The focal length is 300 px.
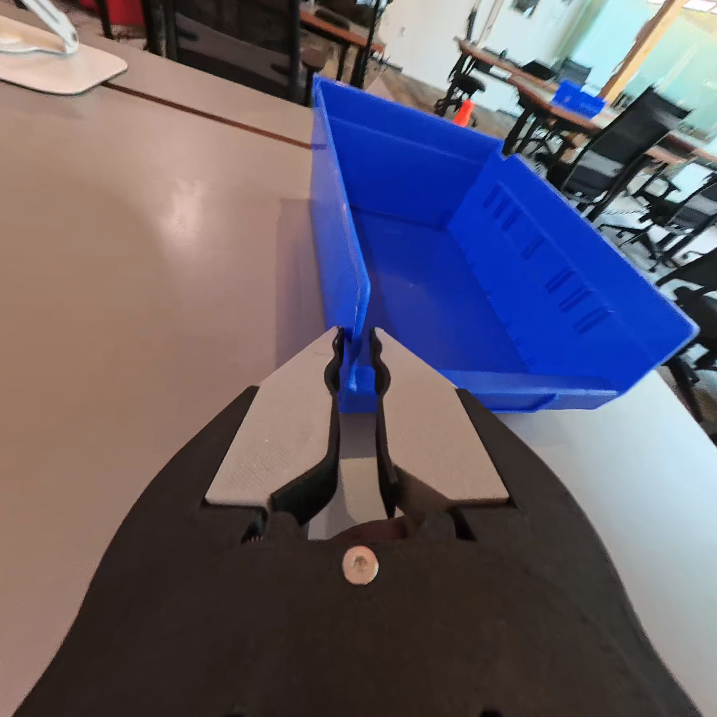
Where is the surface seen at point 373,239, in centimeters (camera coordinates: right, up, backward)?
(1.6, 13.1, -33.0)

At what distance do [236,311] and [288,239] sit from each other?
0.11m

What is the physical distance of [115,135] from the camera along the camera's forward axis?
30.4 cm

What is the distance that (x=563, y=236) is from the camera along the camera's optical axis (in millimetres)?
257

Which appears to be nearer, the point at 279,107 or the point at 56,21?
the point at 56,21

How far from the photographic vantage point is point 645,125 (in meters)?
1.94

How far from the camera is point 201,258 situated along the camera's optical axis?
0.24m

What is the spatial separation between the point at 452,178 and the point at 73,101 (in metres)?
0.42

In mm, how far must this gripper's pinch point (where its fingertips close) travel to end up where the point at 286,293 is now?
114

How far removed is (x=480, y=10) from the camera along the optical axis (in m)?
4.79

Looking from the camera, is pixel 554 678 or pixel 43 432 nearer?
pixel 554 678

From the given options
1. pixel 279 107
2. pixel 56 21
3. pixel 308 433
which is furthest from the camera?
pixel 279 107

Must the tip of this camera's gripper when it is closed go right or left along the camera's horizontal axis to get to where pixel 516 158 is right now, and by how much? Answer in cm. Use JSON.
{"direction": "right", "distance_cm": 16.2}

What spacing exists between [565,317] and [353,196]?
253 mm

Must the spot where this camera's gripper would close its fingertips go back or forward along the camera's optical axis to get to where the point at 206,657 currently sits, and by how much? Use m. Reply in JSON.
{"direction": "back", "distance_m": 0.112}

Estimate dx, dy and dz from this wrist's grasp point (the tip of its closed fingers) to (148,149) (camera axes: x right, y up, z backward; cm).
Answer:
(-21.4, 19.9, -15.5)

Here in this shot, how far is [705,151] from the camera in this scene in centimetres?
228.7

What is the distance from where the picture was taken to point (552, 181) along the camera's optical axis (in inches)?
92.64

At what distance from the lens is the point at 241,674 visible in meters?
0.04

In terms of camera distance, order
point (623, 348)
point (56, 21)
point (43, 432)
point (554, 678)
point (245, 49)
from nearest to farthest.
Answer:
point (554, 678) < point (43, 432) < point (623, 348) < point (56, 21) < point (245, 49)

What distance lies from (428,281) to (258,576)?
0.30 meters

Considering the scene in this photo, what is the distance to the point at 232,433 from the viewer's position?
7.9cm

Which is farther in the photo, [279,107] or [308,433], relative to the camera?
[279,107]

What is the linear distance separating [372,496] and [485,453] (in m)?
0.11

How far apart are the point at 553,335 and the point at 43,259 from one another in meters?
0.38

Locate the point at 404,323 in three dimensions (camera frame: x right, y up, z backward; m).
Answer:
(0.040, 0.031, -0.263)

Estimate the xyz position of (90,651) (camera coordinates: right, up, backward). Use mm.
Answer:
(-39, -42, -43)
